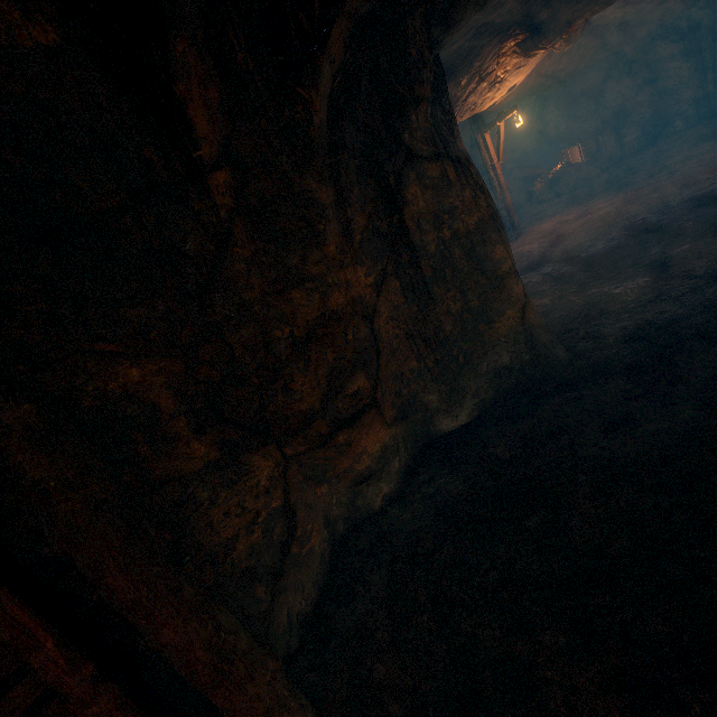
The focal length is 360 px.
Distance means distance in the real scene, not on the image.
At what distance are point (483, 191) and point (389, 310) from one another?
249 cm

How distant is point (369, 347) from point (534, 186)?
2085 cm

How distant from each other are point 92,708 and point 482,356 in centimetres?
485

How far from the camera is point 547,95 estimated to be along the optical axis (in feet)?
65.1

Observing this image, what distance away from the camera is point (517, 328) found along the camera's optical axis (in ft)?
16.8

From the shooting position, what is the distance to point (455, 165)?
4727mm

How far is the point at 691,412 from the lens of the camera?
3439 mm

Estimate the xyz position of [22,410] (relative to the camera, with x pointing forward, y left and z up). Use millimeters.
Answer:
(1576, 1475, -229)

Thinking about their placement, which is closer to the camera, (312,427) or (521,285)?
(312,427)

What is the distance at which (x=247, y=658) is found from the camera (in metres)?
2.19

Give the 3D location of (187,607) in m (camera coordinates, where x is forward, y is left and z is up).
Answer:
(1.98, 0.95, -1.38)

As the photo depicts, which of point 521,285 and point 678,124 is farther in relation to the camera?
point 678,124

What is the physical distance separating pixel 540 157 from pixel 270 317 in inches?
1011

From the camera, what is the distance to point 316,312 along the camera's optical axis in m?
3.26

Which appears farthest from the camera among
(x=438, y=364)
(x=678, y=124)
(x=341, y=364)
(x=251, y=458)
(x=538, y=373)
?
(x=678, y=124)

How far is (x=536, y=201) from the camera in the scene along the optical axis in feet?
64.8

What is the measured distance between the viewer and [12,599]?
1615mm

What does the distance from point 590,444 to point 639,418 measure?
1.99 feet

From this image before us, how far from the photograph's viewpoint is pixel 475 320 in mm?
5023

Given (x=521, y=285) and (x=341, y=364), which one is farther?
(x=521, y=285)

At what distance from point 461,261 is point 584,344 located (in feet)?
7.43

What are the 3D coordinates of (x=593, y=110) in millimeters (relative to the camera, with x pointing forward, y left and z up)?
(20578, -13472, 14244)

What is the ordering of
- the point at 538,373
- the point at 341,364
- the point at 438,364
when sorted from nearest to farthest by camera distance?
the point at 341,364, the point at 438,364, the point at 538,373
